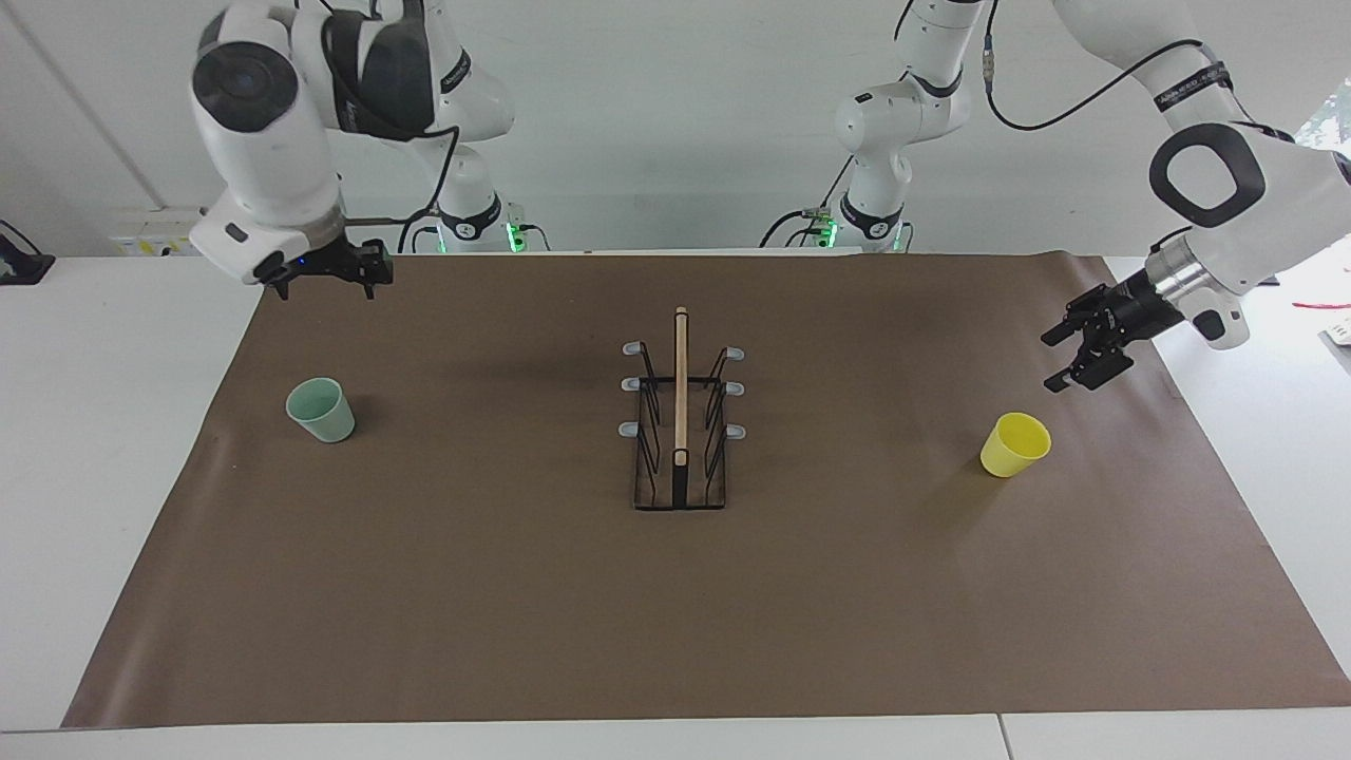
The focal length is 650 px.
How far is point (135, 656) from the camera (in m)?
0.808
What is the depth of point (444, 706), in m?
0.785
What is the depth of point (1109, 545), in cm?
92.6
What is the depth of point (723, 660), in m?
0.824
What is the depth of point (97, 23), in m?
1.438
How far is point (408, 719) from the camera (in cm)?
77.7
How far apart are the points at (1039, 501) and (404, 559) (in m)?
0.914
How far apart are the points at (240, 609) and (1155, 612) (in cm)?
121.0
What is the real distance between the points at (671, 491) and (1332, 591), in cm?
92.4
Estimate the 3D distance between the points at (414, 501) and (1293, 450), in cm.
136.4
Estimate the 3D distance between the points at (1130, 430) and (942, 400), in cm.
30.0
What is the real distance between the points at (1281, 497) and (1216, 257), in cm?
55.0
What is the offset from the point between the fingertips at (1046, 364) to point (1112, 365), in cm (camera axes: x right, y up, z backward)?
1.6, -0.4, 10.9
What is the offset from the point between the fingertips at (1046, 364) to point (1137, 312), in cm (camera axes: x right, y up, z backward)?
3.4, 5.7, 12.4
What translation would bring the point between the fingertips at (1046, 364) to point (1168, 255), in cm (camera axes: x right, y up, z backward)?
4.8, 11.7, 15.4
